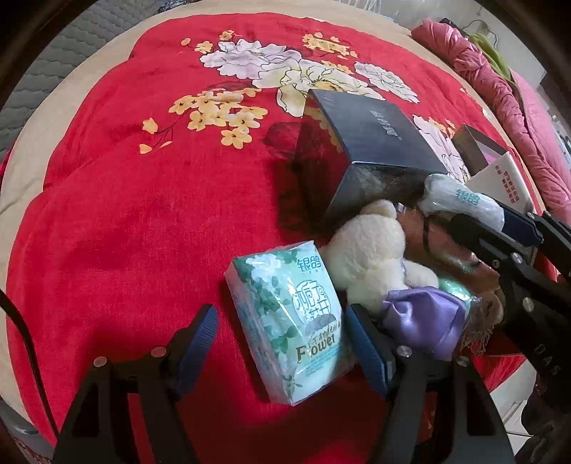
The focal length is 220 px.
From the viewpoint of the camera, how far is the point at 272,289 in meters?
0.100

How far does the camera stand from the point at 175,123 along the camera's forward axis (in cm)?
15.2

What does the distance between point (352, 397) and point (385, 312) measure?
0.204 feet

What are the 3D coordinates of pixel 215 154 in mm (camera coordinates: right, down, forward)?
(-51, -71, 147)

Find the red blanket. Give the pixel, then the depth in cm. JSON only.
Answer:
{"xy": [125, 214], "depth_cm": 11.9}

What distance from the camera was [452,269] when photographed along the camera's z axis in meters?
0.105

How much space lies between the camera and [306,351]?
93mm

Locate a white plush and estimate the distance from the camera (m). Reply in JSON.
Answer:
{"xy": [368, 257], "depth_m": 0.104}

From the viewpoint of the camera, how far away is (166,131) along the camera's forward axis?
149 millimetres

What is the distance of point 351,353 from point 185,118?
0.708 ft

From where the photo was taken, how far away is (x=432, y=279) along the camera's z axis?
93mm

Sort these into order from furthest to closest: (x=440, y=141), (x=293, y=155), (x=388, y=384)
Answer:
(x=440, y=141), (x=293, y=155), (x=388, y=384)

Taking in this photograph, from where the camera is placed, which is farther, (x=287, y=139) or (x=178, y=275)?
(x=287, y=139)

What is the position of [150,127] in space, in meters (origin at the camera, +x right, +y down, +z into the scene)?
(-0.120, -0.109, 0.147)

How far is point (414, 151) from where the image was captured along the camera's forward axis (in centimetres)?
10.1

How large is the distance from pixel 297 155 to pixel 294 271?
97 millimetres

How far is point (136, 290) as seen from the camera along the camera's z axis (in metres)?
0.108

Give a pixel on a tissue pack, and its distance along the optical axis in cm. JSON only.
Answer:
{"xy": [291, 332], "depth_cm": 9.4}

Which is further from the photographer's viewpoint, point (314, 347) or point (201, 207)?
point (201, 207)

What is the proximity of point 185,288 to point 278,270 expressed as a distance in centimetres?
5.6
